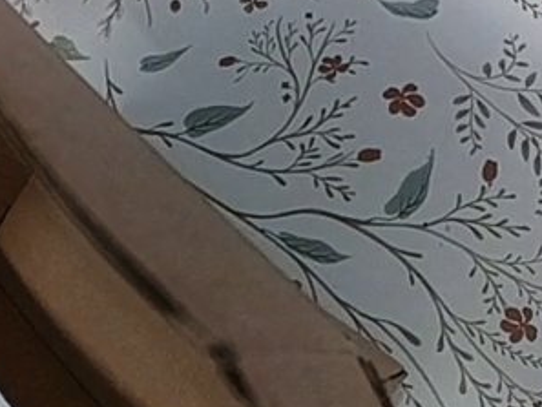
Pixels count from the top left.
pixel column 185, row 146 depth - 27 cm
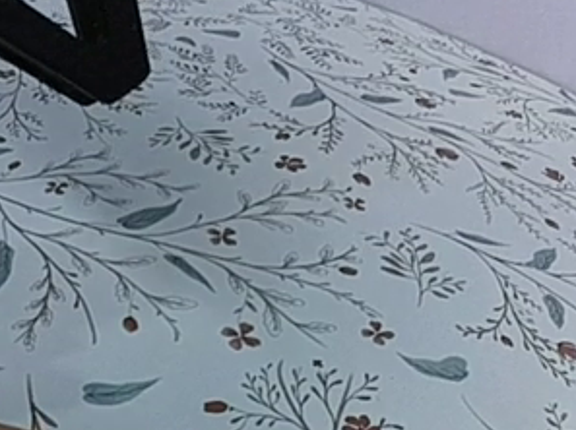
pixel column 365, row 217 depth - 33 cm
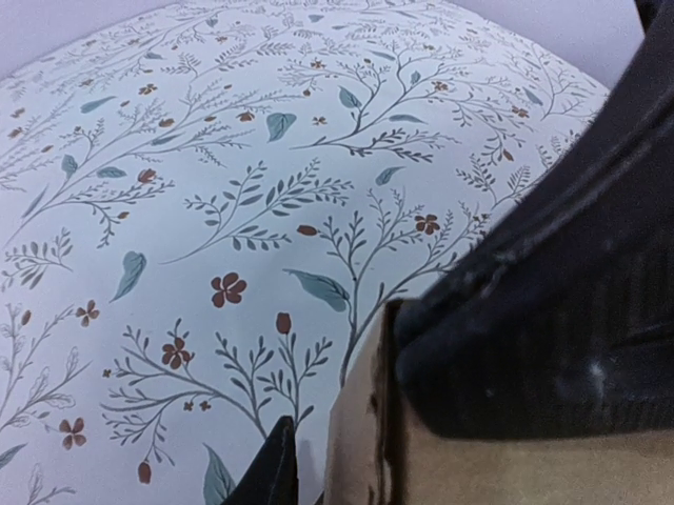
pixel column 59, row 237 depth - 16 cm
